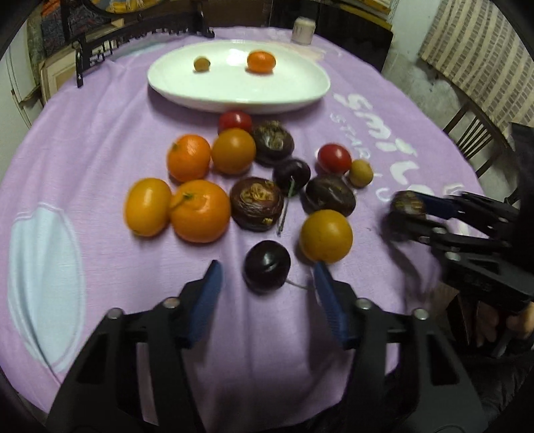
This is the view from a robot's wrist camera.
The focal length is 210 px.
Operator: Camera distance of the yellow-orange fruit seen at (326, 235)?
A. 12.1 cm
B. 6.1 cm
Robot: A
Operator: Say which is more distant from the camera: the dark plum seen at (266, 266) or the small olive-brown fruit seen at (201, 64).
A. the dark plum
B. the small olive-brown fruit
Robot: B
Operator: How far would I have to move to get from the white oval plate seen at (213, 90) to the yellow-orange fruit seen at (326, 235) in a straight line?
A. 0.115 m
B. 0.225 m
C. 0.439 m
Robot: B
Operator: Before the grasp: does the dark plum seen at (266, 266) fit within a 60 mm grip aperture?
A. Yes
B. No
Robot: A
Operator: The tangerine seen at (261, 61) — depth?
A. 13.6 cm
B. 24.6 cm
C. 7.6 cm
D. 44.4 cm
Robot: B
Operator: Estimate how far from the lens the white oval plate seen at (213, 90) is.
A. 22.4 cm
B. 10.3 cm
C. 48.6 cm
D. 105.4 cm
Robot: A
